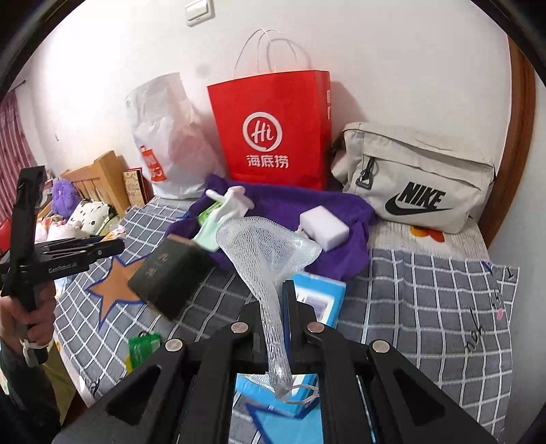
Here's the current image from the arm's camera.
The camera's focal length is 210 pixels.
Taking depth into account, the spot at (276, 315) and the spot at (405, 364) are 0.06 meters apart.
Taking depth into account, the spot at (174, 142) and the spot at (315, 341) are 0.46 meters apart.
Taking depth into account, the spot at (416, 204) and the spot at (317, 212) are 0.19 meters apart.
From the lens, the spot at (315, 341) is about 0.07 meters away.
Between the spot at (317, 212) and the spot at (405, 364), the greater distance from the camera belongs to the spot at (317, 212).
